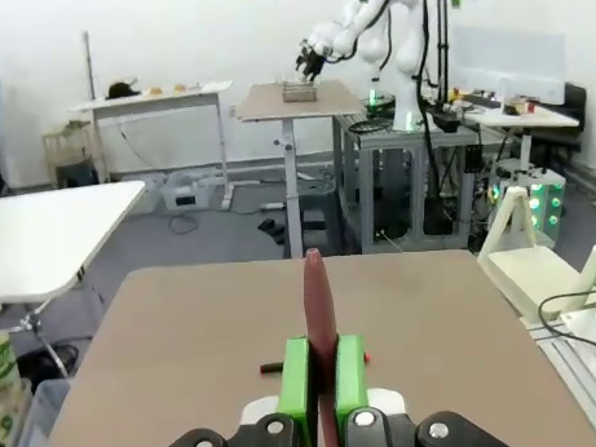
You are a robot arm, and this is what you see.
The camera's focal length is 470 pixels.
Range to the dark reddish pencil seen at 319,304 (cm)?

14.3 cm

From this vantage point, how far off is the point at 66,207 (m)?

1.114 m

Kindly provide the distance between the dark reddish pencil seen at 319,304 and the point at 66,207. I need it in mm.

1146 mm

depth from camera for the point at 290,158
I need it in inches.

95.0 in

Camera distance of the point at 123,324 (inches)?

25.1 in

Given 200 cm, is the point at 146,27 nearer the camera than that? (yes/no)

no

